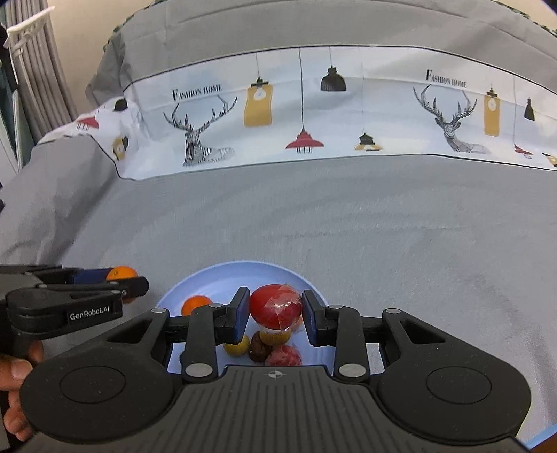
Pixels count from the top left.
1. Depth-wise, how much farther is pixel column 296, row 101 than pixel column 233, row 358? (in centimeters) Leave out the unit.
27.9
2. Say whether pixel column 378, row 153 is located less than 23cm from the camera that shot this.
Nope.
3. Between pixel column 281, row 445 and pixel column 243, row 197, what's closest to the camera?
pixel column 281, row 445
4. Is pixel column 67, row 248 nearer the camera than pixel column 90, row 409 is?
Nope.
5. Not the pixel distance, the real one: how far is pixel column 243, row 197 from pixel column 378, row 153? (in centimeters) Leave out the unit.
28.3
